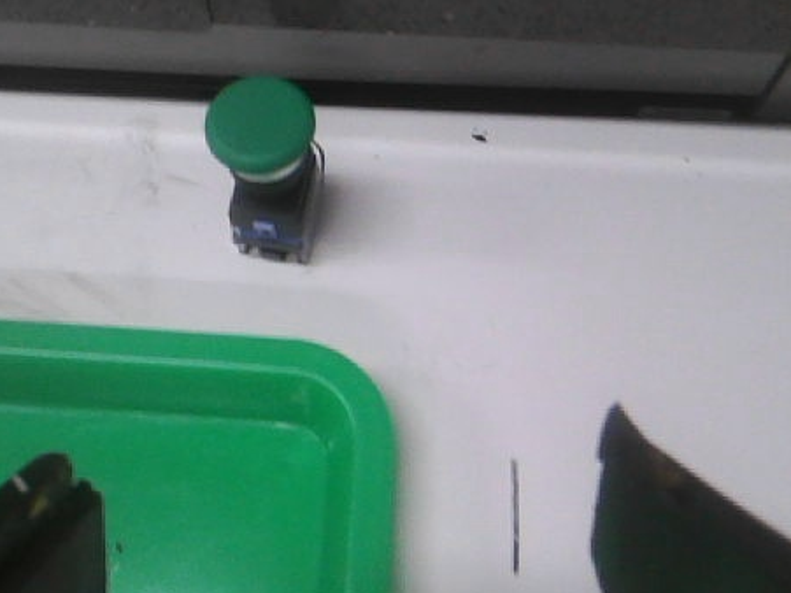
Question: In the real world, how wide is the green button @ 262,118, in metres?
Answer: The green button @ 262,118: about 0.037 m.

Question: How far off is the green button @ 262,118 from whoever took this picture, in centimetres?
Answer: It's about 29.7 cm away.

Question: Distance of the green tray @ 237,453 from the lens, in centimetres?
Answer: Looks like 32.0 cm.

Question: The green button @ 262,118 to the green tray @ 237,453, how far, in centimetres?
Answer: Roughly 12.3 cm in a straight line.

